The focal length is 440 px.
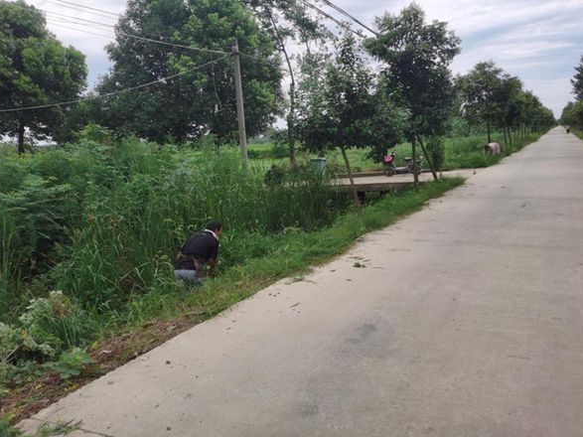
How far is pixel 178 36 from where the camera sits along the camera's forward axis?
67.5ft

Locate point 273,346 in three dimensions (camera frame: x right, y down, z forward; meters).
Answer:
(-0.13, 0.97, 3.36)

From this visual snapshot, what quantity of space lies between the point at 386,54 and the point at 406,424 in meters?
10.7

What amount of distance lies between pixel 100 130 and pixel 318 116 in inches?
251

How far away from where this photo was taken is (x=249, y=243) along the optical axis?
6.77 metres

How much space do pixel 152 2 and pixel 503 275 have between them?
22.2 meters

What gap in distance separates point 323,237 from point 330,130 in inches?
98.3

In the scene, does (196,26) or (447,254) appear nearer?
(447,254)

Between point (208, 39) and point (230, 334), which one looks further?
point (208, 39)

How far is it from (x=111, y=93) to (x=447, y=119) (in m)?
16.1

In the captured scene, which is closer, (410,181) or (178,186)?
(178,186)

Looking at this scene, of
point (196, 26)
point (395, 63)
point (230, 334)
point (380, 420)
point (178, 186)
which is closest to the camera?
point (380, 420)

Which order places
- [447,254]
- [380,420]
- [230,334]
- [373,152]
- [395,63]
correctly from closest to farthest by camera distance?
[380,420] < [230,334] < [447,254] < [373,152] < [395,63]

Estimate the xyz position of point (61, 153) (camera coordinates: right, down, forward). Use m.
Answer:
(-4.59, -1.30, 8.90)

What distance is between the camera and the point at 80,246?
6100mm

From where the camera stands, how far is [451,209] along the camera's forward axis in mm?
9287

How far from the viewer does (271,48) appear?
21870 mm

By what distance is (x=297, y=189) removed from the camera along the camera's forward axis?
916 cm

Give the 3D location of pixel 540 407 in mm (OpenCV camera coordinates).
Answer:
(1354, 1027, 2397)

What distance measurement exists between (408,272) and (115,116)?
68.0 ft

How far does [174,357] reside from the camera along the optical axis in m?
3.27

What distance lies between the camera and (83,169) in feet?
27.5

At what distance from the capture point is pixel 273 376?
2.90 meters
